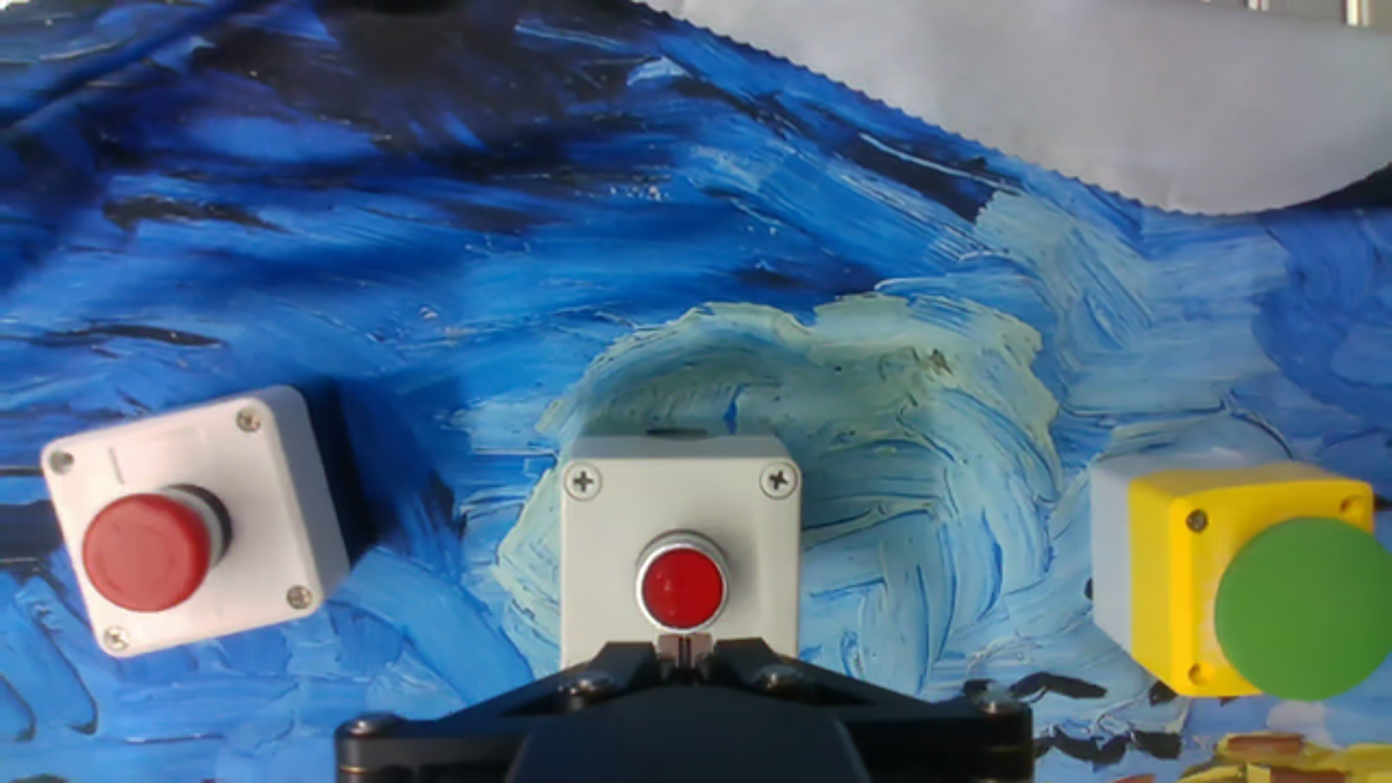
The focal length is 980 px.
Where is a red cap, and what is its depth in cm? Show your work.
Pixel: (146, 542)
Edge pixels: (147, 494), (147, 610)
Size in pixels = 610 - 494 = 116 px
True size ~ 3.3 cm
Distance from the camera = focal length * true size / size in pixels = 980 * 3.3 / 116 = 27.9 cm
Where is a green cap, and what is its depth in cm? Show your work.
Pixel: (1301, 612)
Edge pixels: (1303, 518), (1303, 699)
Size in pixels = 699 - 518 = 181 px
True size ~ 5.9 cm
Distance from the camera = focal length * true size / size in pixels = 980 * 5.9 / 181 = 31.9 cm
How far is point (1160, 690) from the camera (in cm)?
39.9
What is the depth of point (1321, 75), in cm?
36.8
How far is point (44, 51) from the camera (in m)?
0.318
